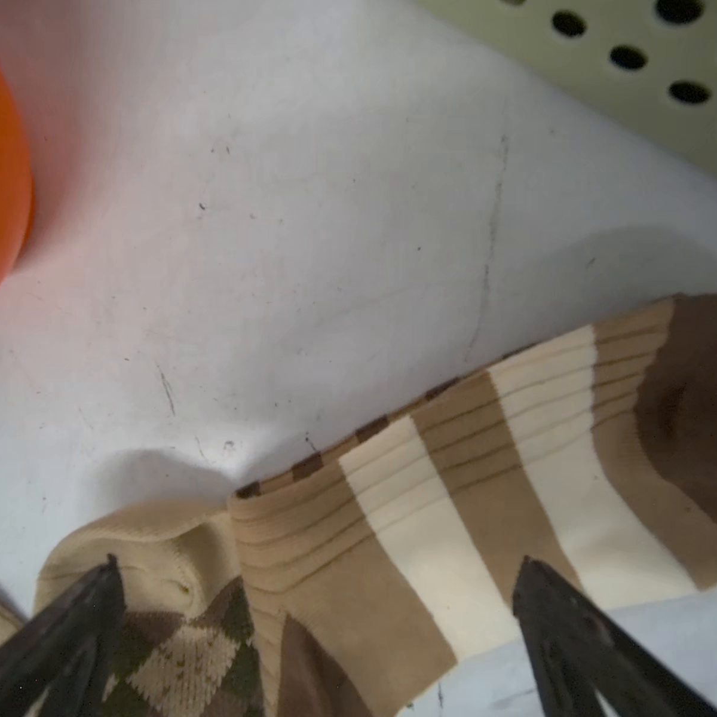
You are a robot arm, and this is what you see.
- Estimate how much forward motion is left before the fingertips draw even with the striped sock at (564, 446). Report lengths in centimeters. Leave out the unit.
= 2.7
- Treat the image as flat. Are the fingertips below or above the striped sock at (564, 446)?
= below
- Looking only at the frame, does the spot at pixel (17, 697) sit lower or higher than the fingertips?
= lower
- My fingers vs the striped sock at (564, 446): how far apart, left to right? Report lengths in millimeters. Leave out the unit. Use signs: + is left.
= -68
